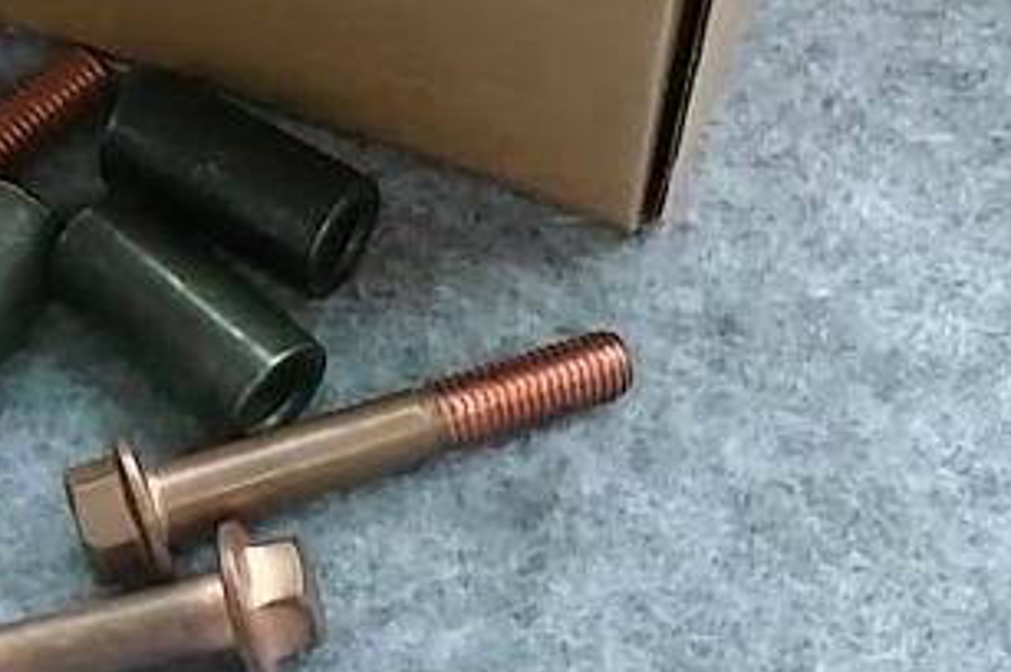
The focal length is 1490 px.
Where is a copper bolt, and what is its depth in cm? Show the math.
Position in the image: (136, 508)
Opposite edges: (77, 522), (614, 401)
Size in the image = sqrt((614 - 77)^2 + (522 - 401)^2) = 550 px
Actual size ≈ 7.2 cm
Distance from the camera = focal length * actual size / size in the image = 1490 * 7.2 / 550 = 19.5 cm
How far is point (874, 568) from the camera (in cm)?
19.9
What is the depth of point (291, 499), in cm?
19.2
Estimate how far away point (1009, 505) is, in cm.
20.4
